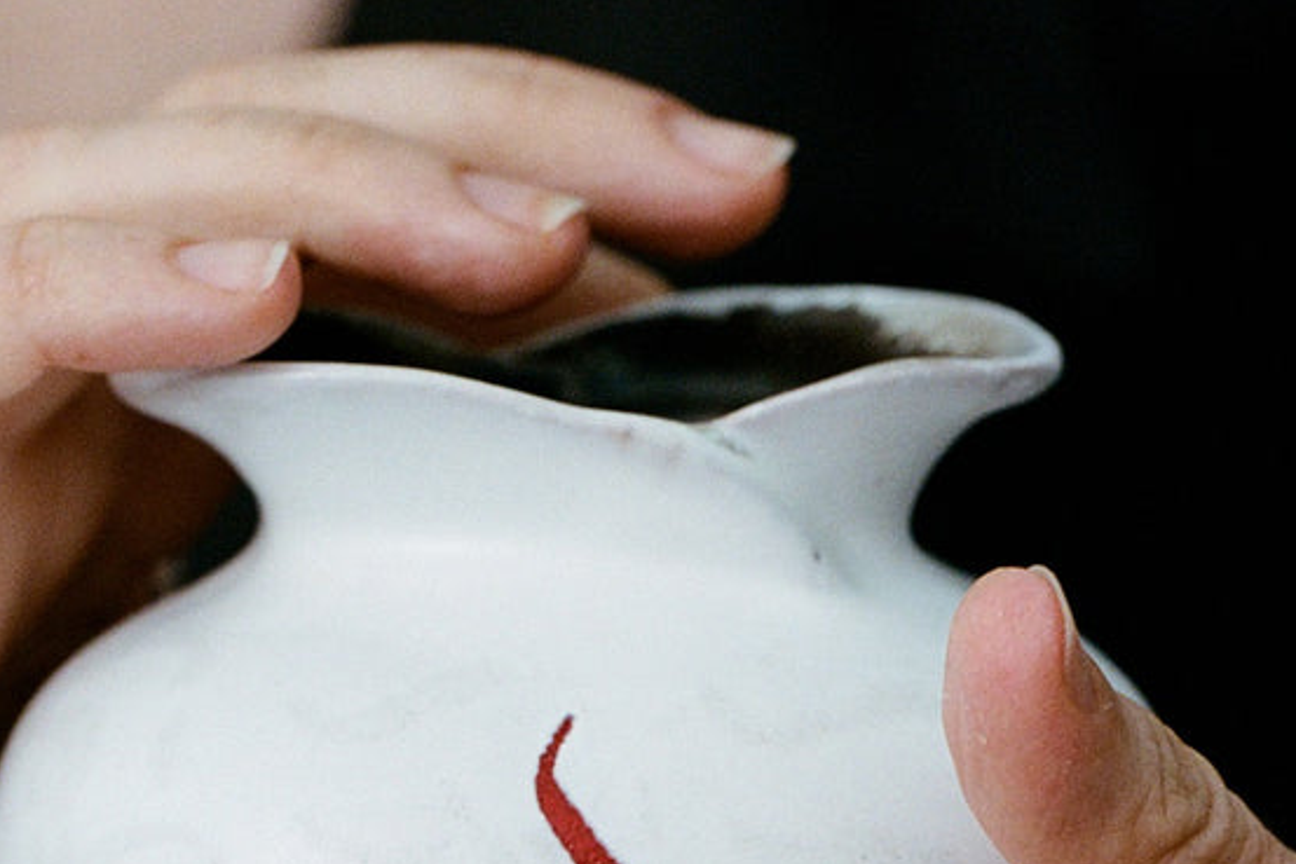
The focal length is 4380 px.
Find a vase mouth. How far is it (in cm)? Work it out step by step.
Position in the image: (666, 350)
Opposite edges: (120, 380), (1048, 336)
Apparent span = sqrt((1048 - 120)^2 + (380 - 336)^2) = 929 px
Physical span ≈ 9.0 cm
Depth = focal length * physical span / apparent span = 4380 * 9.0 / 929 = 42.4 cm
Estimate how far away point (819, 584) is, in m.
0.390
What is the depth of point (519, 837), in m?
0.373
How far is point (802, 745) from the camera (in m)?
0.377
